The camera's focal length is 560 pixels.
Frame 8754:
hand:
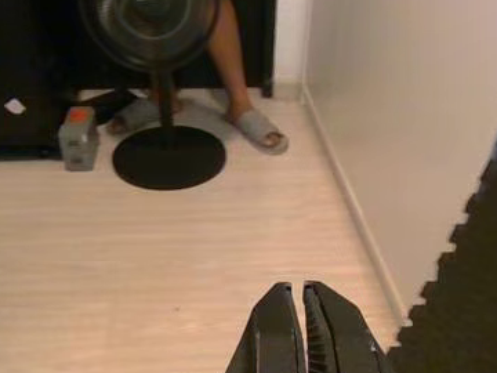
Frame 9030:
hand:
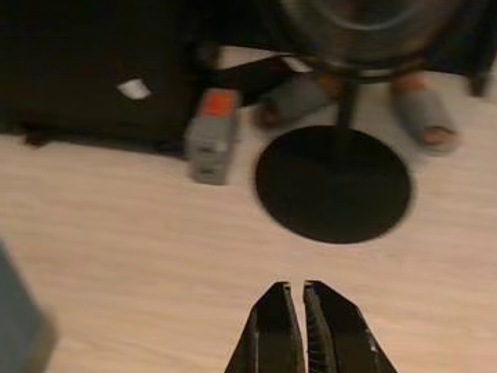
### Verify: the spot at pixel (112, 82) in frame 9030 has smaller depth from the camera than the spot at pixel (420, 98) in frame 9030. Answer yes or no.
Yes

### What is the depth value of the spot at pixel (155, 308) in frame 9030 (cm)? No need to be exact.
Around 92 centimeters

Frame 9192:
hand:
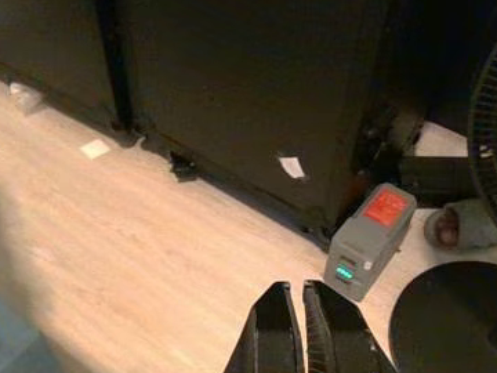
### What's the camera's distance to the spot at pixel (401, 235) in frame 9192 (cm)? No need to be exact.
Around 94 centimeters

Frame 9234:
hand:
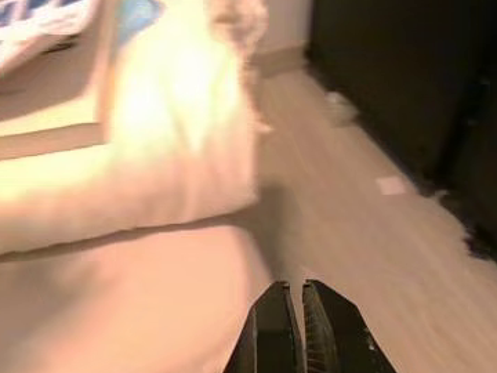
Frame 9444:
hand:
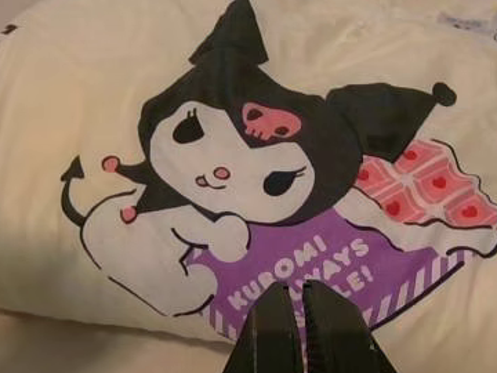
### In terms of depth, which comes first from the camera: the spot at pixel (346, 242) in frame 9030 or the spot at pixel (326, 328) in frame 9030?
The spot at pixel (326, 328) in frame 9030

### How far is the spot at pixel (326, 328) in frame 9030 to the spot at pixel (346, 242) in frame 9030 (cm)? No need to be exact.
Around 94 centimeters

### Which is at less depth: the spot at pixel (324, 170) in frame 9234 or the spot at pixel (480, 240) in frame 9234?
The spot at pixel (480, 240) in frame 9234

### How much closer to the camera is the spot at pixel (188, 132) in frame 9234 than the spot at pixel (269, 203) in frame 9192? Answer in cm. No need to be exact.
59 centimeters

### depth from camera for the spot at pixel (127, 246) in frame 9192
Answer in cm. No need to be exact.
Around 98 centimeters

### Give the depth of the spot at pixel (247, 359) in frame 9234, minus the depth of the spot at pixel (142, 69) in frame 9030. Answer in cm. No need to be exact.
-93 centimeters

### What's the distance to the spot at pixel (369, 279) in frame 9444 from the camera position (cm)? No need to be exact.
Around 28 centimeters

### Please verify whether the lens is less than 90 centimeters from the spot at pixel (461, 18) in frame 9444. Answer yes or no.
Yes

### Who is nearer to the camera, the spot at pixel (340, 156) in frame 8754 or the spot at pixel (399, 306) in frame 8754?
The spot at pixel (399, 306) in frame 8754

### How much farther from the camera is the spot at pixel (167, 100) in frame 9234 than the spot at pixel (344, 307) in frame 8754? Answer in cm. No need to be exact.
28 centimeters

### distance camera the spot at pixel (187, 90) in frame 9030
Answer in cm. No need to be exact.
Around 105 centimeters

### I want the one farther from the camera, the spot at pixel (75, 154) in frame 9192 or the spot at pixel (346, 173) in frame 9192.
The spot at pixel (75, 154) in frame 9192

